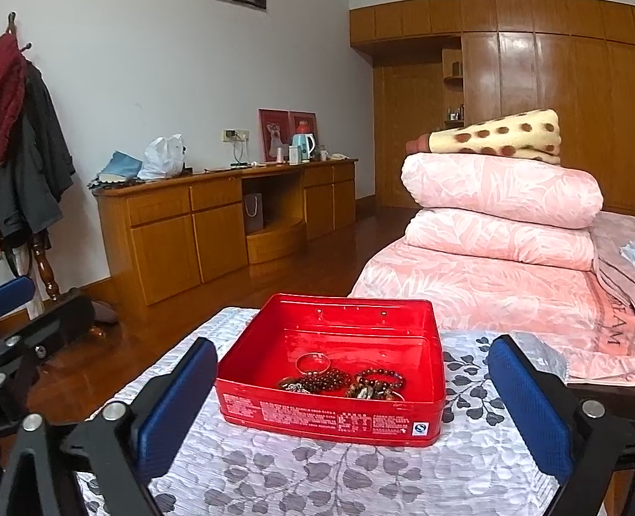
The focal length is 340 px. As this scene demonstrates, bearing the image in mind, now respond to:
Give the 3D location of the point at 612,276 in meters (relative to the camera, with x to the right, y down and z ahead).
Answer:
(0.811, 0.064, 0.674)

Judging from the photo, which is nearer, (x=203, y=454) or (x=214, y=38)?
(x=203, y=454)

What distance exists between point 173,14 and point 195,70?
472mm

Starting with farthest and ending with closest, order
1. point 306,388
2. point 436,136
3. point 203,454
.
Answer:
point 436,136
point 306,388
point 203,454

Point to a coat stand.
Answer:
(47,271)

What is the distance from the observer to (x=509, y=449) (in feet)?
0.898

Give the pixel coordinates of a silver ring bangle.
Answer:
(313, 362)

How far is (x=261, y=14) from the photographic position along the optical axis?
2.331 metres

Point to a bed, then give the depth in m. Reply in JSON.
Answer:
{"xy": [490, 291], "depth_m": 0.789}

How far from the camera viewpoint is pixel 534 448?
2.67 inches

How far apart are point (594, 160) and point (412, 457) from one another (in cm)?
344.6

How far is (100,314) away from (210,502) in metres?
1.582

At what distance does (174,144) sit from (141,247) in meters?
0.599

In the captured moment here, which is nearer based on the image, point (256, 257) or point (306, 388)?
point (306, 388)

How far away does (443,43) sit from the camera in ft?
10.063

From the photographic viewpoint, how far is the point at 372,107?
4093 millimetres

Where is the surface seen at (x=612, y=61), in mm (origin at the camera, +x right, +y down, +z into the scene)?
(2769, -1872, 1875)

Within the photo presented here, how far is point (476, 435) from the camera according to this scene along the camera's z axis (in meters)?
0.304

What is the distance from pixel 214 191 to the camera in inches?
72.54

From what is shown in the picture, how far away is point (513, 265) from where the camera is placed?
89.2cm

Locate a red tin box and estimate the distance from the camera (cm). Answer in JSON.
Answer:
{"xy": [330, 420], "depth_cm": 31.5}

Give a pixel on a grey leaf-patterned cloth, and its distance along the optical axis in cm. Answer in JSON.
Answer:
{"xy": [324, 499], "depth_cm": 25.5}
